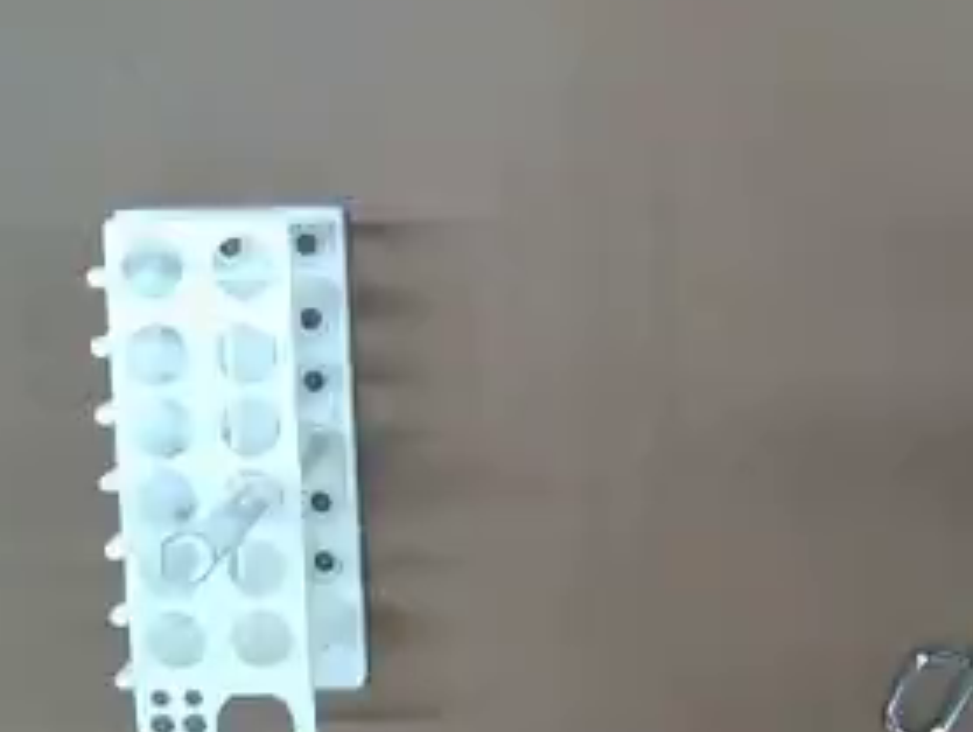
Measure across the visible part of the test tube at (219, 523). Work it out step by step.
Real span ≈ 5.7 cm
Opposite edges: (165, 578), (266, 477)
Apparent span = √((266 − 165)² + (578 − 477)²) = 143 px
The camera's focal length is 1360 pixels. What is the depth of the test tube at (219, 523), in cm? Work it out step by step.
Distance from the camera = focal length × real span ÷ apparent span = 1360 × 5.7 ÷ 143 = 54.2 cm
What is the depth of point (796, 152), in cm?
59.5
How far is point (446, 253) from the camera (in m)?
0.600
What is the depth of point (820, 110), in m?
0.593
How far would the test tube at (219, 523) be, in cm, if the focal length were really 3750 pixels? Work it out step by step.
Distance from the camera = focal length × real span ÷ apparent span = 3750 × 5.7 ÷ 143 = 149.5 cm
